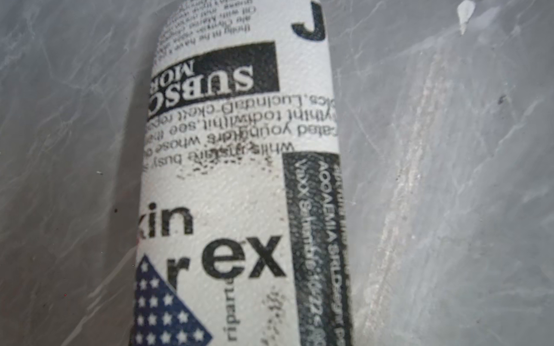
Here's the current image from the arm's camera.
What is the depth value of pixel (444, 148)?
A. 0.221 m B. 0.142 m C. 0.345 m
B
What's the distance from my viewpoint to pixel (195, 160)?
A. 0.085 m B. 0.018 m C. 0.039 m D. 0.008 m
A
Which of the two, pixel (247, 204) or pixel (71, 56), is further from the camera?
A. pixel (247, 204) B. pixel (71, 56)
B
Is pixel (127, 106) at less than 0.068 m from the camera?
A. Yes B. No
B
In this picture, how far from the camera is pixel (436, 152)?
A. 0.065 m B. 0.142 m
B
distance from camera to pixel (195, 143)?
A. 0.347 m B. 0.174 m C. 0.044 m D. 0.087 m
D
